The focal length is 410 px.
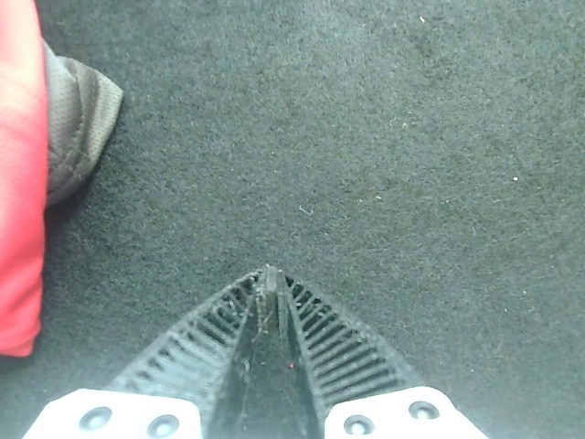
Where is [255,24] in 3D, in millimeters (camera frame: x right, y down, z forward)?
(-12, -72, 158)

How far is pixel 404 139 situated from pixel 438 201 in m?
0.03

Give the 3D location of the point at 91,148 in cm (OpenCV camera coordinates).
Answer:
(-7.5, -2.5, 16.0)

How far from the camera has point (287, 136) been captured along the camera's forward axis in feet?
0.51

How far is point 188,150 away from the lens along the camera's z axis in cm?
15.8

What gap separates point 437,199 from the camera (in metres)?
0.15

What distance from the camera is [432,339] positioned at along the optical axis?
0.15 meters

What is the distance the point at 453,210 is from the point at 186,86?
11.0 cm

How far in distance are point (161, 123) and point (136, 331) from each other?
0.08 metres

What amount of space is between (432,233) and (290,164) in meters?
0.06

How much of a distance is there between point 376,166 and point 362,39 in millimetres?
49

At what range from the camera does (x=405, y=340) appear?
0.15 m

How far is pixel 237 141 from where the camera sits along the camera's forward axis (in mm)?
156

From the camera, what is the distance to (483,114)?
15.6cm

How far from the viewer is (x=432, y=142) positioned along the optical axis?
0.15 metres

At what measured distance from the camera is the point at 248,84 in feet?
0.51

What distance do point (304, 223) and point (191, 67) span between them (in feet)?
0.24

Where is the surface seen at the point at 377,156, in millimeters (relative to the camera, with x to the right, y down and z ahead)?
(34, -21, 154)
